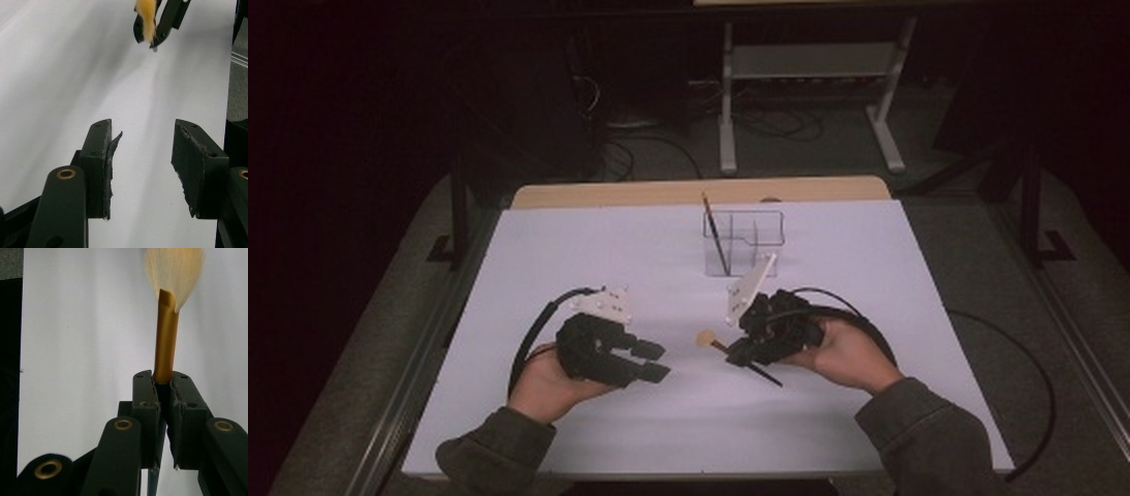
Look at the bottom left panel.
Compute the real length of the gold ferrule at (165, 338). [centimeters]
Looks like 3.9 centimeters.
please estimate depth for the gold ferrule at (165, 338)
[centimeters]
9.0 centimeters from the camera.
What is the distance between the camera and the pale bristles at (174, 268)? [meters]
0.081 meters or so.
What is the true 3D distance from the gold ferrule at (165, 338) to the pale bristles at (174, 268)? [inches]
Straight line: 1.0 inches.
